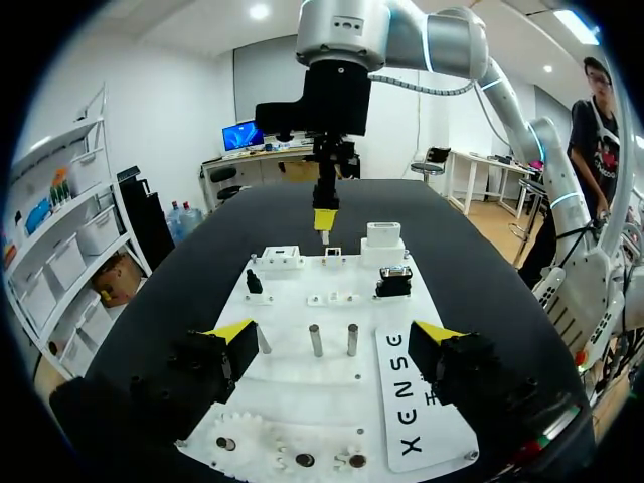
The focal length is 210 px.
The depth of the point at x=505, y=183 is 226.4 centimetres.
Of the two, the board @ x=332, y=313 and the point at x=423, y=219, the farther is the point at x=423, y=219.
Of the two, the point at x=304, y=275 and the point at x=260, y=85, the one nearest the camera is the point at x=304, y=275.
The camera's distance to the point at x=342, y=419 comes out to 12.4 centimetres.
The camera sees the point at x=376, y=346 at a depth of 18.4 centimetres.
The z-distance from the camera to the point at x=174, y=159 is 167.1 centimetres.
